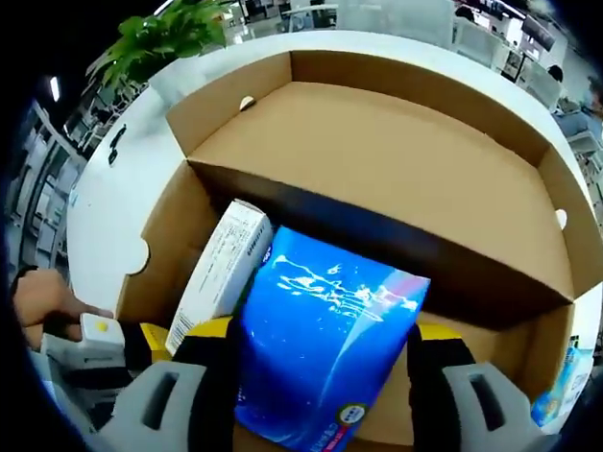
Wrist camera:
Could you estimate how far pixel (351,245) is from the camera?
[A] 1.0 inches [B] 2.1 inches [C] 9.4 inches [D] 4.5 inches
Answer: [D]
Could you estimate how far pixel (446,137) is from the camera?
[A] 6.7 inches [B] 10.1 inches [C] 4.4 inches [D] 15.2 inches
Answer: [C]
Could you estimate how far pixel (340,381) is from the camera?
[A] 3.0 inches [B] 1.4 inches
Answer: [A]
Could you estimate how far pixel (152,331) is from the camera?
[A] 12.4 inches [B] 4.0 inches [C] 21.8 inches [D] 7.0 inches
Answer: [B]
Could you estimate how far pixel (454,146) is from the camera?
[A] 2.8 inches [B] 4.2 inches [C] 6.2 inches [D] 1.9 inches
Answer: [B]
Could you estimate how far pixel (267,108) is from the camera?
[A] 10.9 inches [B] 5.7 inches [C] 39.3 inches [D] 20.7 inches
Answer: [B]
